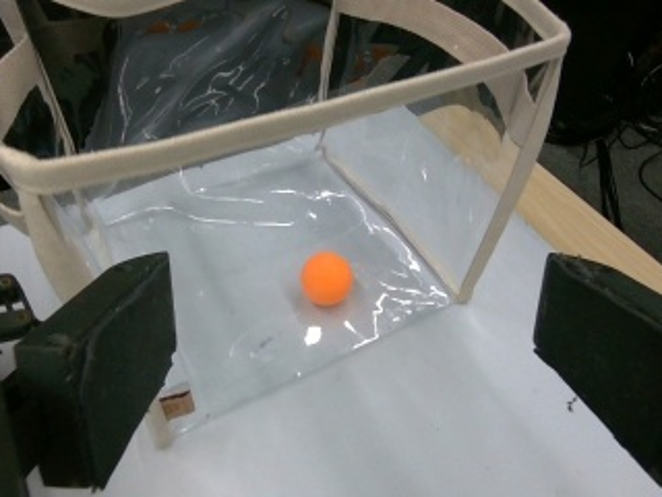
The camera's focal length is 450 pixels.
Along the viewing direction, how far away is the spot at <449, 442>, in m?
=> 0.295 m
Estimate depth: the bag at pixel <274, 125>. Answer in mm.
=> 152 mm
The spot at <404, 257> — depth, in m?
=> 0.388 m
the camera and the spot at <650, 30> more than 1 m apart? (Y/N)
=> Y
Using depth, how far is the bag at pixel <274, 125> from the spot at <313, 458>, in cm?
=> 21.9 cm
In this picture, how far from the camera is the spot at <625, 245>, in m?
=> 0.440 m
